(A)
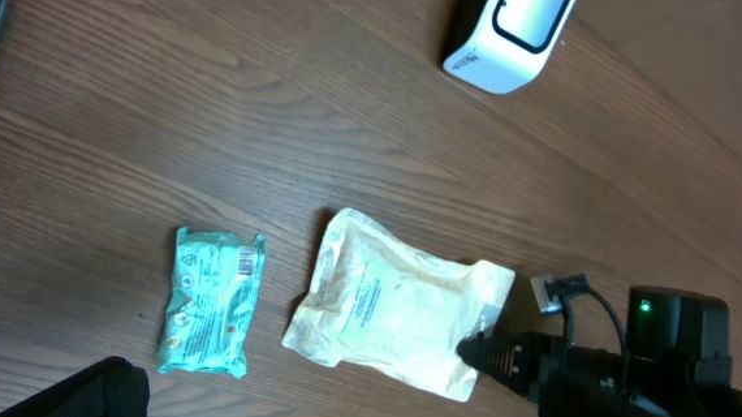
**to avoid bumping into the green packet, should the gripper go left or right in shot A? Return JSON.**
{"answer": "right"}

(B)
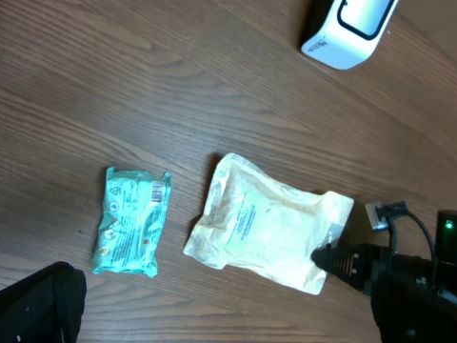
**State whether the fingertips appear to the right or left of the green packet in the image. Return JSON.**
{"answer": "right"}

